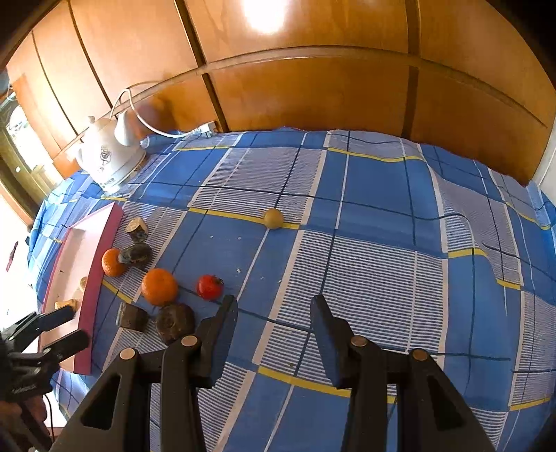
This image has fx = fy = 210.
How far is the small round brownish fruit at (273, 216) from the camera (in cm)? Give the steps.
True size ≈ 2.4 cm
Edges: (273, 208), (273, 229)
Size in pixels = 229 − 208 = 21 px
Depth = focal length × true size / size in pixels = 210 × 2.4 / 21 = 24.0 cm
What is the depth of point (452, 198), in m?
0.20
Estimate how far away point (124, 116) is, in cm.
31.1
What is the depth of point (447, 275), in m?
0.17
